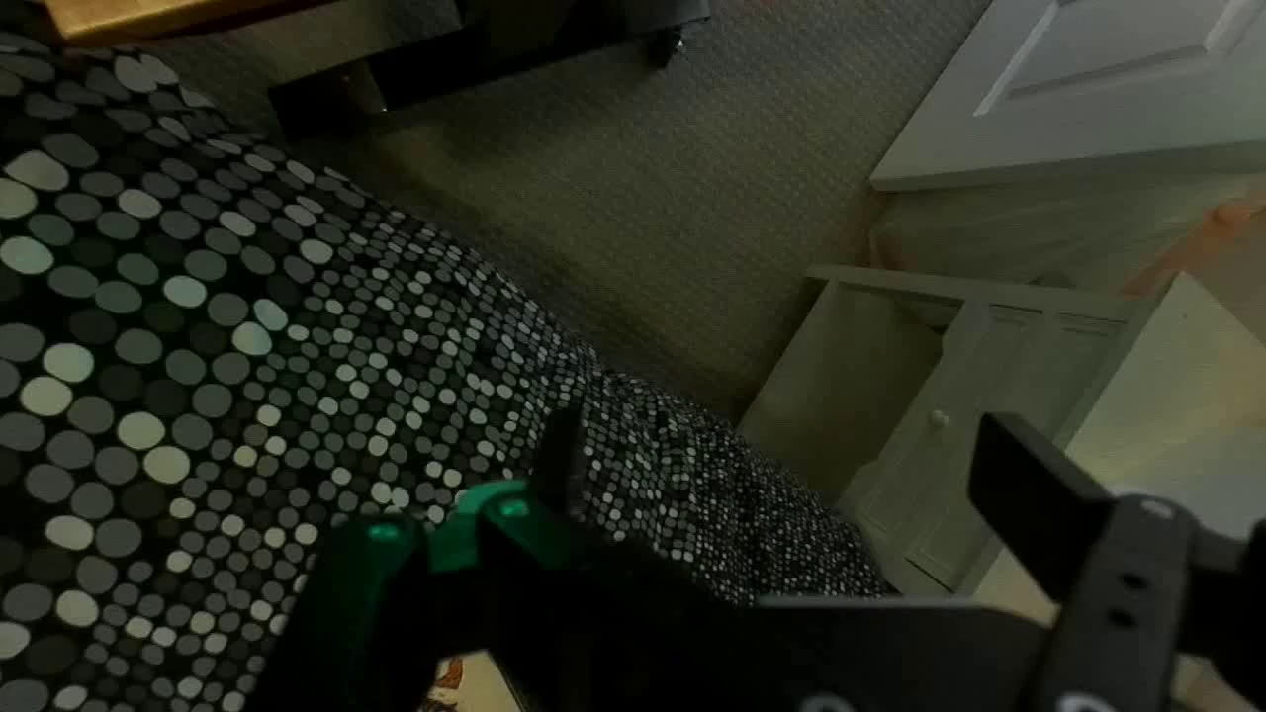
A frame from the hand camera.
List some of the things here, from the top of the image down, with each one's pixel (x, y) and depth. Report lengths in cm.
black furniture base: [497, 39], 96.1 cm
white panel door: [1038, 88], 98.8 cm
black polka dot bedding: [221, 350], 45.1 cm
white wooden cabinet: [1034, 352], 74.9 cm
white panel door: [1062, 354], 71.5 cm
white panel door: [916, 518], 76.9 cm

